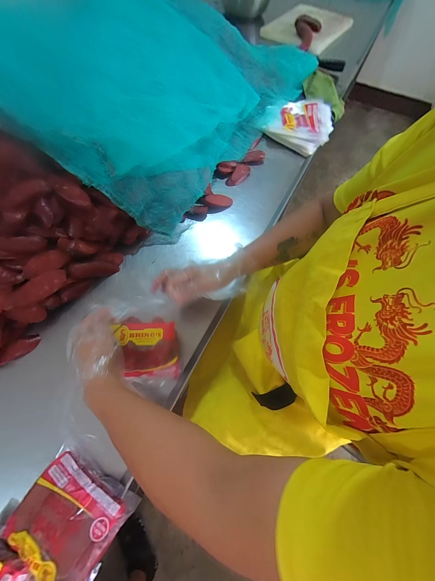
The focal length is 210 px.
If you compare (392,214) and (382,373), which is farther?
(392,214)

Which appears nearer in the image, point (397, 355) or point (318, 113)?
point (397, 355)

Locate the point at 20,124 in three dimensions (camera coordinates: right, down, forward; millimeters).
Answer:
(-321, -270, 341)

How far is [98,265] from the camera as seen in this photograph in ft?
1.430

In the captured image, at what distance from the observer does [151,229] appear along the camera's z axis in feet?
1.569

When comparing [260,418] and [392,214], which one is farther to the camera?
[260,418]

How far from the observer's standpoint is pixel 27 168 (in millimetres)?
358

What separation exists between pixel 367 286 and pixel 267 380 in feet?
0.810

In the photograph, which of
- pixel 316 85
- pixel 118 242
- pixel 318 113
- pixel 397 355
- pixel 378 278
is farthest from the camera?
pixel 316 85

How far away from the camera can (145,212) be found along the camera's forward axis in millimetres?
466

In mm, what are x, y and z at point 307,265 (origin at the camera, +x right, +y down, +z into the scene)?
(114, -32, 267)

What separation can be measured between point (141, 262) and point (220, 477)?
1.333 feet

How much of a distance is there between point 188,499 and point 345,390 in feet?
0.550

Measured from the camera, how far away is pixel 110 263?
457 mm

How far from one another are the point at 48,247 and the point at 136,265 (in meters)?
0.157

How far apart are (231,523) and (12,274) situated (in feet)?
1.509

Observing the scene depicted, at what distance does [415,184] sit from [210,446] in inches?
12.81

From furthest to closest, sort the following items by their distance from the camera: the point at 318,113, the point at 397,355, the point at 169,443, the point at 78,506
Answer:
the point at 318,113 → the point at 78,506 → the point at 169,443 → the point at 397,355

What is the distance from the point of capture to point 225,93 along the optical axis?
1.994 feet

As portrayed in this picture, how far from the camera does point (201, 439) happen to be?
0.236 m

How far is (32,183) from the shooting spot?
367mm

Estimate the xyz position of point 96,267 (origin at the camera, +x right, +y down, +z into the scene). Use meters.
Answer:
(-0.251, -0.047, 0.435)

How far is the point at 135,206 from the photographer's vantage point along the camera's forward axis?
442 millimetres
